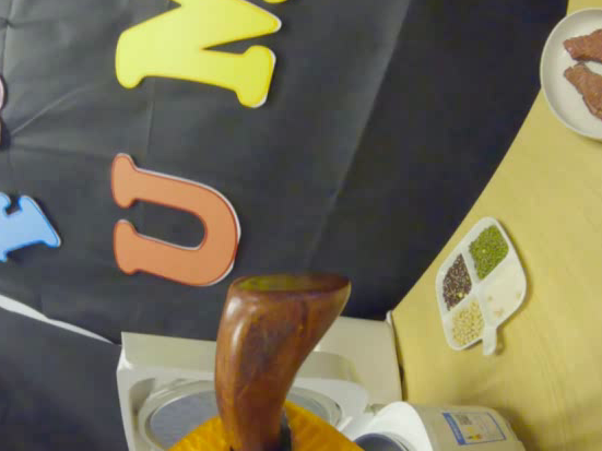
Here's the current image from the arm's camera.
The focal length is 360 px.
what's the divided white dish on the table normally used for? it's normally used for keeping small portions of different foods apart.
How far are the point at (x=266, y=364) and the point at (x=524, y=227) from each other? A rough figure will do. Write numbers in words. forty-four centimetres
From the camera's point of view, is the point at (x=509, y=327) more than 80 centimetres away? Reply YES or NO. NO
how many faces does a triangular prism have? a triangular prism has five faces.
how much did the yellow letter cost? i can't tell what it cost from a photo.
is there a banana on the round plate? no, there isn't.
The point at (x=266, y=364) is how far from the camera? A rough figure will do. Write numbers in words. eight centimetres
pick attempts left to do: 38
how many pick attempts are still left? 38 pick attempts
